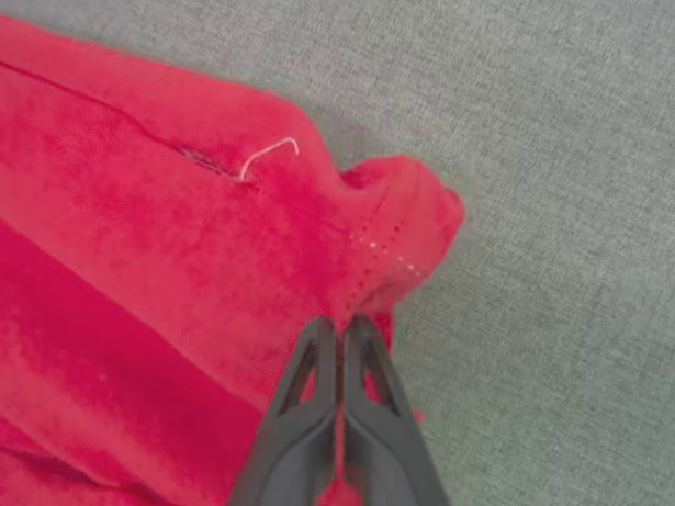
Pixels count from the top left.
**Question:** Say the depth of pixel (131, 367).
**Answer:** approximately 15.2 cm

**Question:** Not the pixel distance, the real one: how far is pixel (170, 262) from pixel (617, 340)?
**Answer:** approximately 13.1 cm

**Question:** how far away is pixel (62, 251) from the camera in this shot
**Answer:** approximately 15.7 cm

**Question:** Is pixel (654, 23) more in the foreground than pixel (170, 262)? (yes/no)
**Answer:** no

**Question:** If I'm looking through this camera, how far away is pixel (144, 20)?
**Answer:** approximately 18.0 cm

**Question:** How far from the camera would you say pixel (617, 340) is?
**Answer:** approximately 15.9 cm

